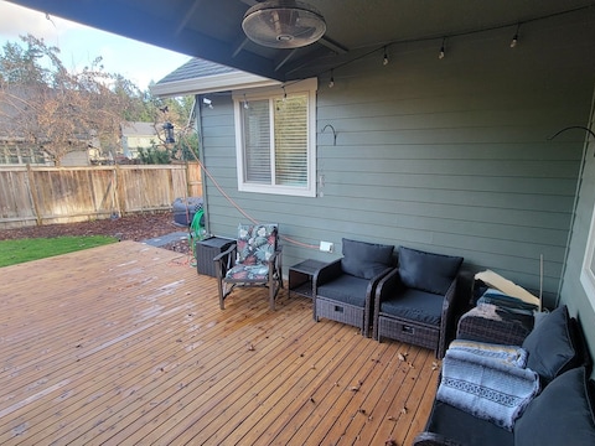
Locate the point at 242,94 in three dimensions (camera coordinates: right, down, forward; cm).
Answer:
(-74, -178, 430)

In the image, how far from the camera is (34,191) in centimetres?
720

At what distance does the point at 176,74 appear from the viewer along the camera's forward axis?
14.9ft

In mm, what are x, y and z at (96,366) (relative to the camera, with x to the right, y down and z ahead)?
(-1661, 1197, 2711)

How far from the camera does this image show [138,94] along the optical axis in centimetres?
1237

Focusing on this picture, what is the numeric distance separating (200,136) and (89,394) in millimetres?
3702

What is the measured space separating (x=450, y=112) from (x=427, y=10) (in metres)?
0.89

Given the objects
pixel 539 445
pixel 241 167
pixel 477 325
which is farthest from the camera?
pixel 241 167

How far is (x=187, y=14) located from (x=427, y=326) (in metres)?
3.25

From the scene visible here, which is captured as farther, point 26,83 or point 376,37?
point 26,83

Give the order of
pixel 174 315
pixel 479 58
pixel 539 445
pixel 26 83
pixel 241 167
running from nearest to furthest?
pixel 539 445
pixel 479 58
pixel 174 315
pixel 241 167
pixel 26 83

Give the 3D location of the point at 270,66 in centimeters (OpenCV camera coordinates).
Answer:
(-29, -183, 360)

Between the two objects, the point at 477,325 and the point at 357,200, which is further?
the point at 357,200

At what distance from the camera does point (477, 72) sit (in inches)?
103

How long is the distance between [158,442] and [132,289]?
8.67 ft

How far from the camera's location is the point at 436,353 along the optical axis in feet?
8.33

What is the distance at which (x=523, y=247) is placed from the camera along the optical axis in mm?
2616

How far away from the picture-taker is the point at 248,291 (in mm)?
4081

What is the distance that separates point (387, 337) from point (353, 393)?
77 centimetres

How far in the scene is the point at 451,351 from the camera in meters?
1.70

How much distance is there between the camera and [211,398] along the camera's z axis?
228 cm

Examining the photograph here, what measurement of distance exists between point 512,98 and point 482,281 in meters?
1.68
